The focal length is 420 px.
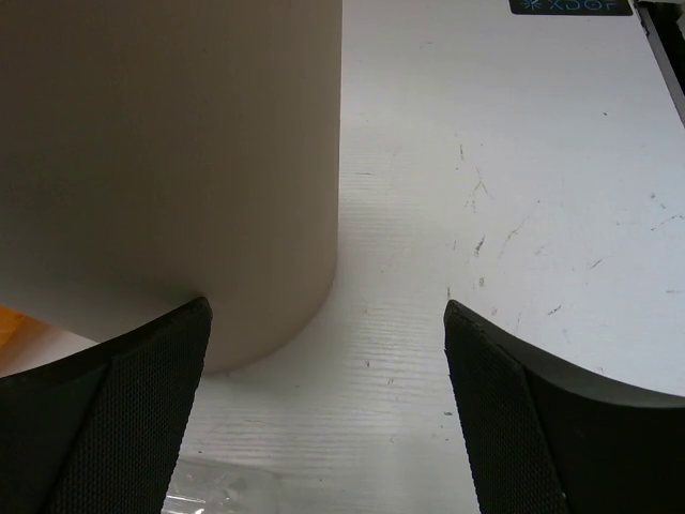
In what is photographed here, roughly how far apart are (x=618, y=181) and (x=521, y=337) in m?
0.15

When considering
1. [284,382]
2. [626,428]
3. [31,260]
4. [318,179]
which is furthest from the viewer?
[284,382]

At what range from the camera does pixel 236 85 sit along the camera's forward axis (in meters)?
0.09

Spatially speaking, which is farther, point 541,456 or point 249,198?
point 249,198

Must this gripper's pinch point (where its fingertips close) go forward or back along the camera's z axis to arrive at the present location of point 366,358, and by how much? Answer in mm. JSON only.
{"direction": "forward", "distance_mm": 95}

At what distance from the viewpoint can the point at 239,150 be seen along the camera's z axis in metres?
0.11

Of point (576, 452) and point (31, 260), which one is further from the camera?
point (31, 260)

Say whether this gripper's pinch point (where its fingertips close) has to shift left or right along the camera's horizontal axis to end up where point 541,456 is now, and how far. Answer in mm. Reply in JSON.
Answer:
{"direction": "right", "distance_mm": 42}

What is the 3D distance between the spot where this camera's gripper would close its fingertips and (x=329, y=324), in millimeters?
108

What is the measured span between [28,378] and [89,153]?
4.5 centimetres

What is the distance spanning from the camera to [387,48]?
37.2 cm

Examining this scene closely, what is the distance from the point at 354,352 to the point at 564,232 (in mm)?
163

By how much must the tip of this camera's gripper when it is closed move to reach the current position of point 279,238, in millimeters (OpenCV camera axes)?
(-17, -26, 4)

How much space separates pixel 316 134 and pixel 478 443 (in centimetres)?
10.2

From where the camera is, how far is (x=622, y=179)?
0.30 metres

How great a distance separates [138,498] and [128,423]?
2.0 cm

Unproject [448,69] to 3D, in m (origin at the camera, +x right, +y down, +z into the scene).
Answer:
(0.091, -0.167, 0.358)

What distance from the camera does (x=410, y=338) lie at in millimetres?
249

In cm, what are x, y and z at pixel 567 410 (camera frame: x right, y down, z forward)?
(3.5, 2.3, 6.6)

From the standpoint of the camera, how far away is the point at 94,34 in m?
0.07

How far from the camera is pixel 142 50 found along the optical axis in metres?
0.07

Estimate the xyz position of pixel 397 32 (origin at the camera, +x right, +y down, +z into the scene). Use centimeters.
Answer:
(5.0, -21.2, 38.2)

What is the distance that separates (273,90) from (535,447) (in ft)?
0.31

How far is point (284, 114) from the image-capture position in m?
0.11

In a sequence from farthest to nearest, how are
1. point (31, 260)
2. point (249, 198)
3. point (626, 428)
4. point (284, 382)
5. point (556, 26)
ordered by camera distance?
point (556, 26), point (284, 382), point (249, 198), point (31, 260), point (626, 428)

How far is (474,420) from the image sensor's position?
4.40 inches

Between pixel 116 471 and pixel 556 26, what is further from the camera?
pixel 556 26
